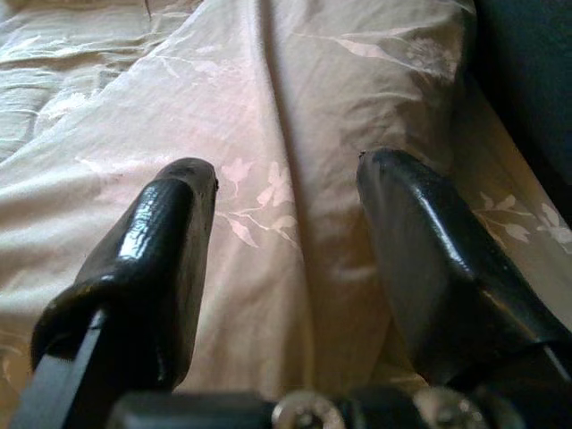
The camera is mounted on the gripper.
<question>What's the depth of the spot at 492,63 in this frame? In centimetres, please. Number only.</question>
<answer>43.4</answer>
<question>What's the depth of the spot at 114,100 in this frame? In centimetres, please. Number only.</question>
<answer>35.1</answer>
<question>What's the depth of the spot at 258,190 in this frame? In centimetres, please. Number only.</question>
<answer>23.0</answer>
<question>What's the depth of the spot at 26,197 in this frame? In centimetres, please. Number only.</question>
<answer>26.7</answer>
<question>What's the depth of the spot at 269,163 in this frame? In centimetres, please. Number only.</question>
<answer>24.2</answer>
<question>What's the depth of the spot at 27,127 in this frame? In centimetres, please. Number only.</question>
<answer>51.0</answer>
